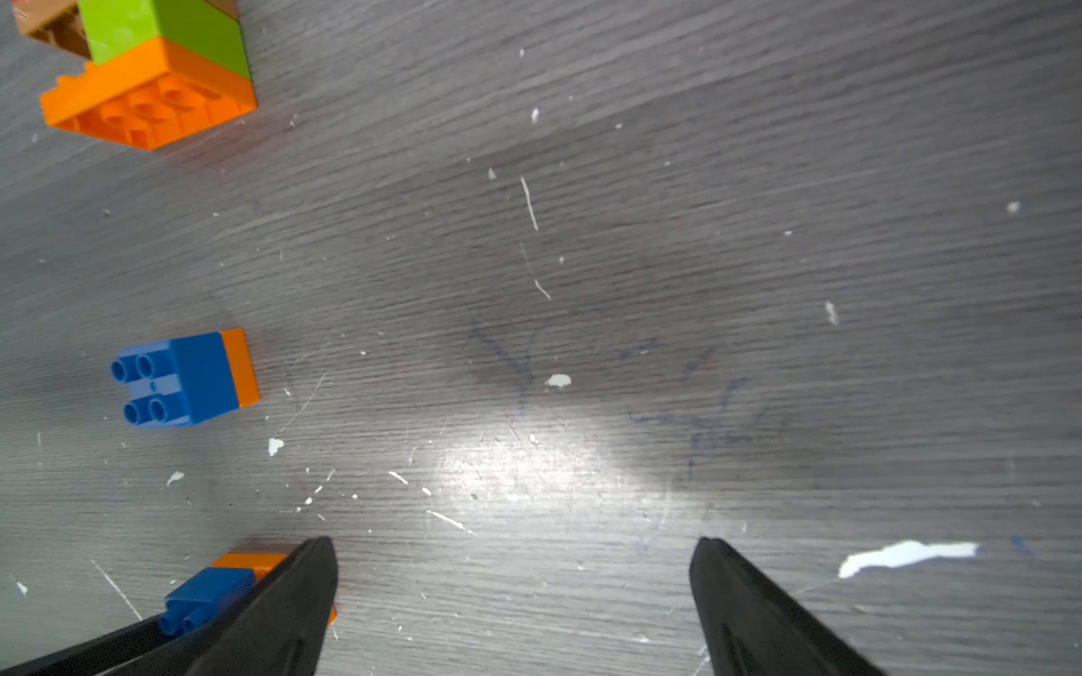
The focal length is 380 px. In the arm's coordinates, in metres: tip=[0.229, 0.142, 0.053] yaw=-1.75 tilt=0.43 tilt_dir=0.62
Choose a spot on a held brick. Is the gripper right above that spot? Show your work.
Held brick: pixel (204, 592)
Where the gripper would land: (564, 471)
Gap right in the picture ~ -0.155 m
Gap up in the picture ~ -0.066 m
Picture right, in the arm's axes = (cos(yaw), sin(yaw)) = (cos(-1.75), sin(-1.75)) = (-0.178, -0.984)
Picture up, in the arm's axes = (-sin(yaw), cos(yaw)) = (0.984, -0.178)
Move = gap right * picture right + gap up * picture up = -0.155 * (-0.178, -0.984) + (-0.066) * (0.984, -0.178) = (-0.037, 0.164) m
New position = tip + move = (0.229, 0.142) + (-0.037, 0.164) = (0.192, 0.306) m
Length of the move = sqrt((-0.037)**2 + 0.164**2) = 0.168 m
Lined up (within 0.02 m)? 0.168 >= 0.02, so no
